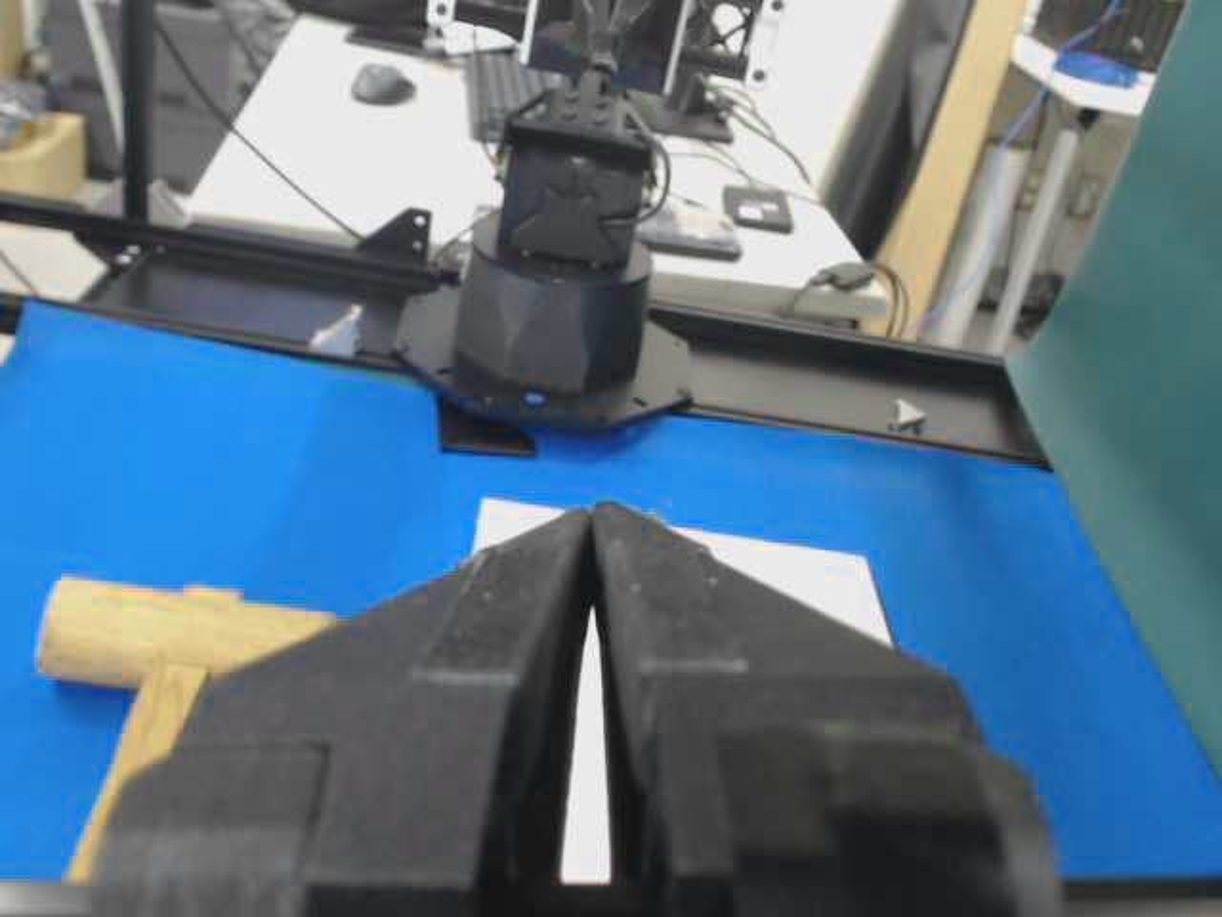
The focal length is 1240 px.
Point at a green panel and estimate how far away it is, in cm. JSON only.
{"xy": [1127, 383], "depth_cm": 68.5}
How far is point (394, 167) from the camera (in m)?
1.243
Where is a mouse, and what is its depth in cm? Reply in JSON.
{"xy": [384, 81], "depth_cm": 142.2}
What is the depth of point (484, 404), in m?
0.739
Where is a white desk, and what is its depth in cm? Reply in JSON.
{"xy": [327, 134], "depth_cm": 129.6}
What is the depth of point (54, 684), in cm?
50.3
